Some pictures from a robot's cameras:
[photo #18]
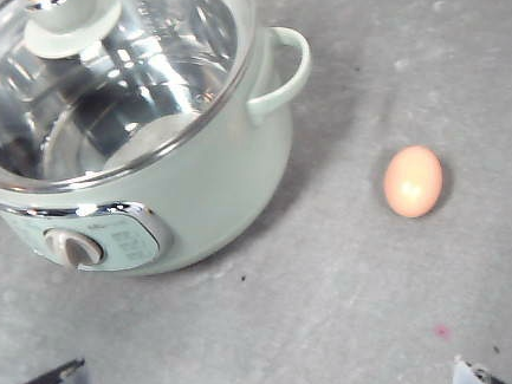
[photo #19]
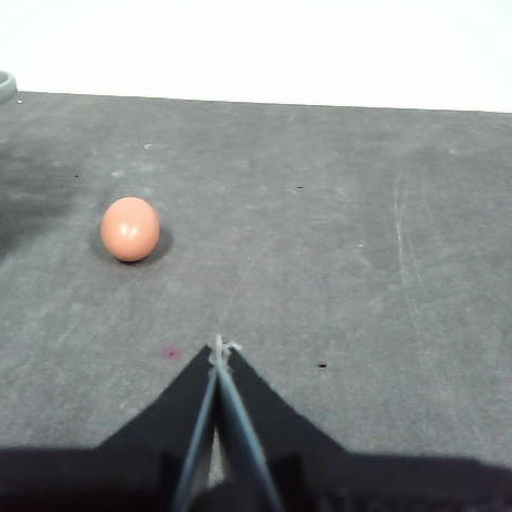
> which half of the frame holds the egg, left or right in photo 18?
right
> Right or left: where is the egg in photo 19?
left
